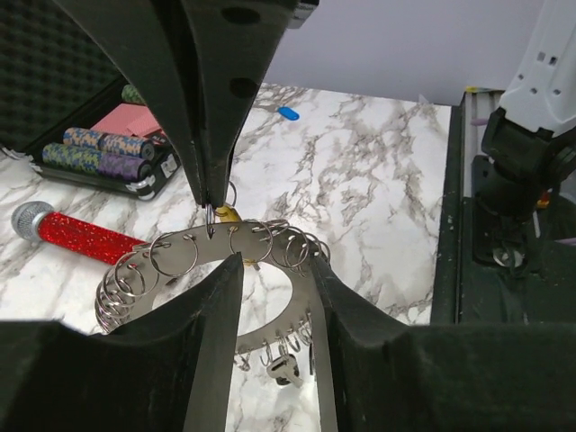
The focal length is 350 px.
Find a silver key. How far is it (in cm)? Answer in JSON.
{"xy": [283, 369], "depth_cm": 29.1}
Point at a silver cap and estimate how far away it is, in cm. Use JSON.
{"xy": [29, 215], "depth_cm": 42.8}
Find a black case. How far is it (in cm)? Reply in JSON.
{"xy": [60, 85], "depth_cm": 58.7}
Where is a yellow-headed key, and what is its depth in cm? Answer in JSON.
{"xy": [227, 213], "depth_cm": 17.4}
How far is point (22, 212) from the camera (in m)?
0.429
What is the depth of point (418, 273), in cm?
40.0
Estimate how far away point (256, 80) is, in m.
0.095
